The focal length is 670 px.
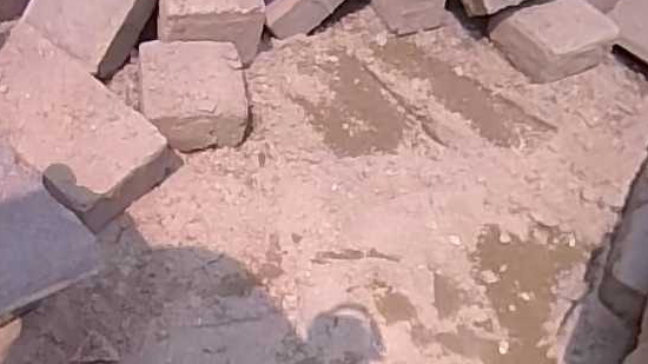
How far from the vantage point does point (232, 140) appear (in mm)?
686

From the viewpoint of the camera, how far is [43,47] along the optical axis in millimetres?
620

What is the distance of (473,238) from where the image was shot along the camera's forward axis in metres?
0.68

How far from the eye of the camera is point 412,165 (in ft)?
2.36

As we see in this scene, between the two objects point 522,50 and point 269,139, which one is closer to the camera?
point 269,139

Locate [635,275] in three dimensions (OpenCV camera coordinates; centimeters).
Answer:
(25.2, 7.6, 61.3)

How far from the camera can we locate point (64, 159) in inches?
22.20

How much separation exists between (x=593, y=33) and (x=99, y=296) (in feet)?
1.99

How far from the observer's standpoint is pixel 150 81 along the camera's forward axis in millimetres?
652

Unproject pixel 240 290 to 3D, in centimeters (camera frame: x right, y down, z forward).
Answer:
(-7.6, 9.7, 60.2)

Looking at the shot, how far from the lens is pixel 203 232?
0.62m

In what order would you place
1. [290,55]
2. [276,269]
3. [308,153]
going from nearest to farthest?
[276,269] < [308,153] < [290,55]

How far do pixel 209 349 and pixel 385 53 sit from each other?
1.402ft

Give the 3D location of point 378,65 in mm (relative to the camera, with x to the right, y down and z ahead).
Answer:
(61, -137, 808)

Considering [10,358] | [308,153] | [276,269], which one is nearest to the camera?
[10,358]

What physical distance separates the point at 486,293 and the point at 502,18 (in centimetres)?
34.0

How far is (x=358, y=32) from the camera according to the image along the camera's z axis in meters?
0.83

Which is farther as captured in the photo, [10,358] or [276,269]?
[276,269]

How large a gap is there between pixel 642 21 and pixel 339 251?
484 mm

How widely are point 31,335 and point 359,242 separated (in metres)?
0.31

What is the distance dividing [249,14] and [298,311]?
305mm

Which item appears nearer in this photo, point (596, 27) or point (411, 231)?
point (411, 231)

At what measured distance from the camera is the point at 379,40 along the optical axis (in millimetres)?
828
